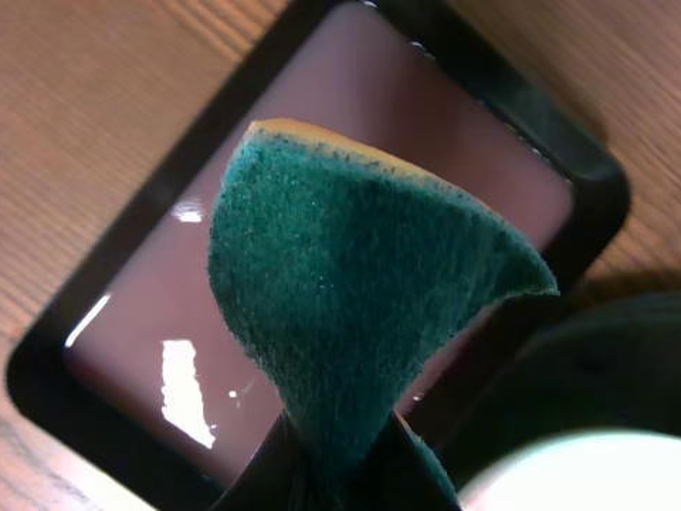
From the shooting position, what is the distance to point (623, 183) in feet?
0.72

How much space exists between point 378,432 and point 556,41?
25.9cm

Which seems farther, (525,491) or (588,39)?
(588,39)

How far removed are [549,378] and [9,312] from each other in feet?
1.01

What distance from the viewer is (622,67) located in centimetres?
25.8

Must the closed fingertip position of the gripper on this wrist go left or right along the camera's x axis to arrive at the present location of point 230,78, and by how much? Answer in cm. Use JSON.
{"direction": "left", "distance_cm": 4.8}

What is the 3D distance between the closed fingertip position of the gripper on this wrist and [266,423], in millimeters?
181

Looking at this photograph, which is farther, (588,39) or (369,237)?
(588,39)

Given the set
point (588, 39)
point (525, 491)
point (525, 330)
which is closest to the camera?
point (525, 491)

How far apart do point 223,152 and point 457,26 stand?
13.3 cm

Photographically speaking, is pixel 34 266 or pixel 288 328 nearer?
pixel 288 328

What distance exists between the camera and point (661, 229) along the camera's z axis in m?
0.27

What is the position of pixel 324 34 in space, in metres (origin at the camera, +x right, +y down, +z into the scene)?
(-0.009, -0.117, 0.244)

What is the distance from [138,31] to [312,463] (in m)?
0.24

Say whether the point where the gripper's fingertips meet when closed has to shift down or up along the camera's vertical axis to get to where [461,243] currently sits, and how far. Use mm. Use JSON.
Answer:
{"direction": "up", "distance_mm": 36}

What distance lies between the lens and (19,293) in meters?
0.25

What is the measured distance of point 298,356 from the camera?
0.07 meters

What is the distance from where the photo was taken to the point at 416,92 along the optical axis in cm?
25.0

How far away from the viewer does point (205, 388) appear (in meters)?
0.26

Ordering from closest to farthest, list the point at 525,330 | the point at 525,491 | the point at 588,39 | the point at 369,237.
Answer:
1. the point at 369,237
2. the point at 525,491
3. the point at 525,330
4. the point at 588,39

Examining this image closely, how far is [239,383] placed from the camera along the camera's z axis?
257mm

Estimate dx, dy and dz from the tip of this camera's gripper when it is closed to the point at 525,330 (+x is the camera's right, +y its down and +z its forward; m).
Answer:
(0.096, 0.004, 0.139)

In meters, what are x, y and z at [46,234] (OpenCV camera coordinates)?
(-0.158, -0.011, 0.244)

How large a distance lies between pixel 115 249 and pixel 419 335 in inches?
7.84

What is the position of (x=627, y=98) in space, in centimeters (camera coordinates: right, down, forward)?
(16.3, -8.9, 26.0)

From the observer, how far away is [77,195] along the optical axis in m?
0.24

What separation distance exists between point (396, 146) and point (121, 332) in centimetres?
18.1
